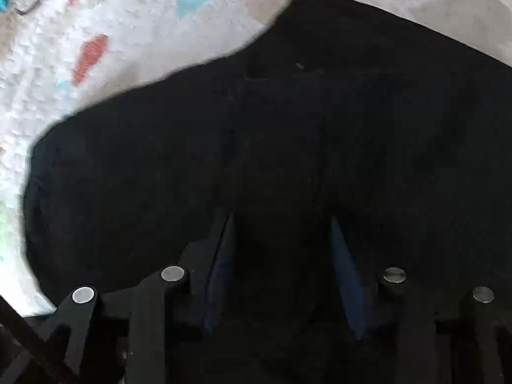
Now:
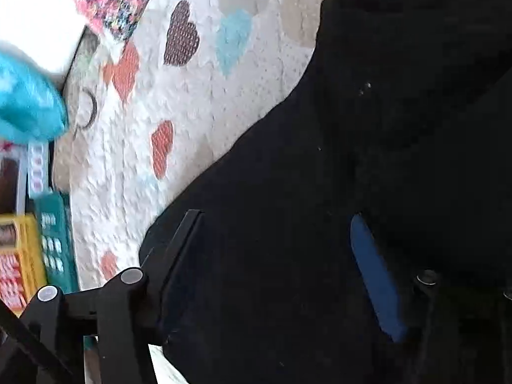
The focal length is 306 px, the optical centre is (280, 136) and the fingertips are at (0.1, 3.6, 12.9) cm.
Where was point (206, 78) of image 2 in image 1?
[158, 12]
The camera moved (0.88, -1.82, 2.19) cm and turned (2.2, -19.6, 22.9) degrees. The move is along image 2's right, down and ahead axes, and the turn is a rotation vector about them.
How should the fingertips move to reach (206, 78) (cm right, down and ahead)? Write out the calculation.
In image 1: (158, 12)
Lens distortion: too large to triangulate
Depth by eye ≈ 26.4 cm
Right of the camera ≈ -6.6 cm
Down from the camera ≈ -5.2 cm
From the fingertips = (right, down, depth) - fingertips = (-6.6, -5.2, 26.4) - (0.1, 3.6, 12.9) = (-6.7, -8.8, 13.5) cm
Is that point where the fingertips would close? no
